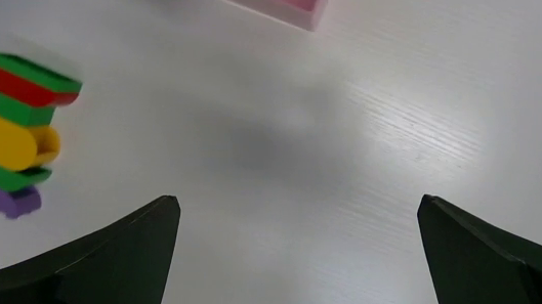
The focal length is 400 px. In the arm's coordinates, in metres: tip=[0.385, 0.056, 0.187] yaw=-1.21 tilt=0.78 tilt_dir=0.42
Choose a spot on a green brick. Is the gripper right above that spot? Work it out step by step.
Green brick: at (7, 107)
Spot straight below the gripper: (313, 153)
Gap right in the picture: about -0.249 m
Gap up in the picture: about 0.039 m
Picture right, in the arm's axes = (cos(yaw), sin(yaw)) = (cos(-1.21), sin(-1.21)) = (0.353, -0.936)
Picture up, in the arm's axes = (-sin(yaw), cos(yaw)) = (0.936, 0.353)
Move = gap right * picture right + gap up * picture up = -0.249 * (0.353, -0.936) + 0.039 * (0.936, 0.353) = (-0.051, 0.247) m
Target = tip + move = (0.385, 0.056) + (-0.051, 0.247) = (0.334, 0.303) m
Length of the move = sqrt((-0.051)^2 + 0.247^2) = 0.252 m
Lined up (within 0.02 m)? 0.252 >= 0.02, so no
